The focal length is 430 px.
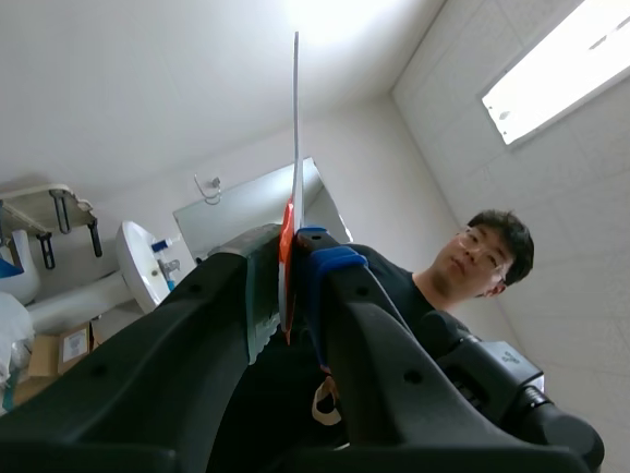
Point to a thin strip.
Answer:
(294,114)

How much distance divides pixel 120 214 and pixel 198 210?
1.309 feet

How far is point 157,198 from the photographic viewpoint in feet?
7.490

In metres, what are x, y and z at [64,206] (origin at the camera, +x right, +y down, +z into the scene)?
(-1.051, -0.127, 1.817)

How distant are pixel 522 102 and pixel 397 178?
2.956 feet

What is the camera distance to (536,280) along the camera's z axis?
1994mm

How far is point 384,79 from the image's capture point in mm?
2242

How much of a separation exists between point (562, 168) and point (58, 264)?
7.712 feet

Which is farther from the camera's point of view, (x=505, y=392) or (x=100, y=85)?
(x=100, y=85)

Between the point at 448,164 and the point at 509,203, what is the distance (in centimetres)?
43.5

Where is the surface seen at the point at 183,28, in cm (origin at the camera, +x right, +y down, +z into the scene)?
(-41.6, -66.0, 135.1)

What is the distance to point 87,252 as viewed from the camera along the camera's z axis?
2205 mm

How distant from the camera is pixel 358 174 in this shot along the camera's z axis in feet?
7.834

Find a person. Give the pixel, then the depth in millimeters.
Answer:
(488, 259), 945 millimeters

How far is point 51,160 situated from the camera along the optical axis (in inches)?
67.70

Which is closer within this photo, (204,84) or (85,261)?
(204,84)

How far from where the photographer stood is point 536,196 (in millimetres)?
1754

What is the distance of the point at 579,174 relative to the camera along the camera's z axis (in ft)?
4.947

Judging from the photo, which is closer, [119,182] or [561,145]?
[561,145]
